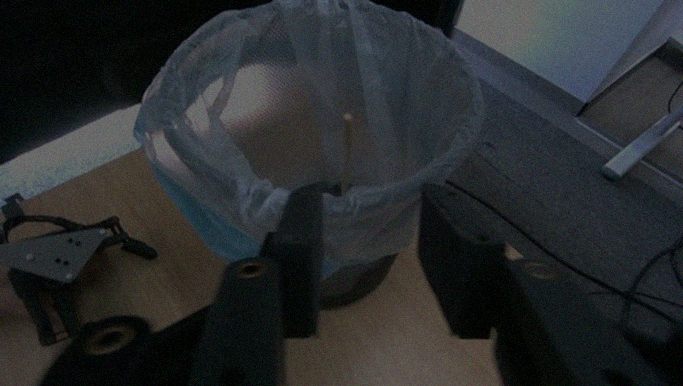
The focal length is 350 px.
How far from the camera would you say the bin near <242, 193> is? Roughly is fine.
20 centimeters
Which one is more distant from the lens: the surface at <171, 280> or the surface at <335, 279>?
the surface at <171, 280>
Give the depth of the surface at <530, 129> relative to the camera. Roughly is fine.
145 centimeters
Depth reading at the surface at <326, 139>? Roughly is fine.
39 centimeters
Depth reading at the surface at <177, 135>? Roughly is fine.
22 centimeters
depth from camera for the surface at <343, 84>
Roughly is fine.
35 centimeters
